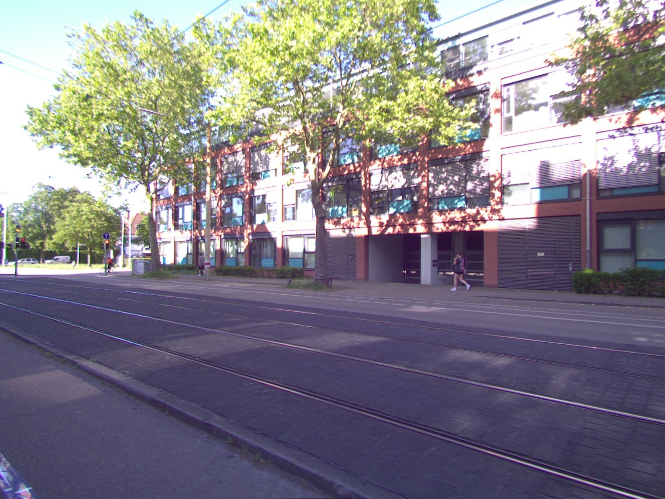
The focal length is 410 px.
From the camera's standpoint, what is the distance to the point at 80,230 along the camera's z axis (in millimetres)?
48491

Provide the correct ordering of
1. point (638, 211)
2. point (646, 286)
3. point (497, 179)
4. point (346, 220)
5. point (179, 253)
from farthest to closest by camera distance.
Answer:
1. point (179, 253)
2. point (346, 220)
3. point (497, 179)
4. point (638, 211)
5. point (646, 286)

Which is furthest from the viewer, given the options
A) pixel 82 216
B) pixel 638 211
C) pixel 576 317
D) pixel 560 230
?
pixel 82 216

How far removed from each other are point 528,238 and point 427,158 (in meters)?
6.42

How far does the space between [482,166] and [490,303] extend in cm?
871

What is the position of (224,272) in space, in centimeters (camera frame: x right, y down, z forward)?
(-808, 167, 3073)

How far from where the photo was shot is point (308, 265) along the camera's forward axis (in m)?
28.1

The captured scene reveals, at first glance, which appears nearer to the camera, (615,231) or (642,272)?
(642,272)

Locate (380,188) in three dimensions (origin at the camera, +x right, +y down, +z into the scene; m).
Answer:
(2.74, -3.42, 24.07)

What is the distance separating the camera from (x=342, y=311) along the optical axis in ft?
33.8

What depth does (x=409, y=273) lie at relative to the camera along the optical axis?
30.8 metres

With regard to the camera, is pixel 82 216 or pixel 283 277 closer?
pixel 283 277

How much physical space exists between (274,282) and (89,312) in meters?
15.2

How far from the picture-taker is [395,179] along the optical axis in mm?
23392

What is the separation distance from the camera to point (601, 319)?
10.0m

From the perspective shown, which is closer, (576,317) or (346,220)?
(576,317)

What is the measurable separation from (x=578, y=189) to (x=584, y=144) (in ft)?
5.93

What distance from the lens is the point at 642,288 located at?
48.7 ft

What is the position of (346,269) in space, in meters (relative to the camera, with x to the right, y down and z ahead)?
(0.82, 1.19, 25.55)

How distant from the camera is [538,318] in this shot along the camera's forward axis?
1024 centimetres

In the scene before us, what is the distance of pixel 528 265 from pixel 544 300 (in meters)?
4.67

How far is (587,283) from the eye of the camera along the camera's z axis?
15730mm

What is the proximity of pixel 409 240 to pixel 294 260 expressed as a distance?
8720 mm
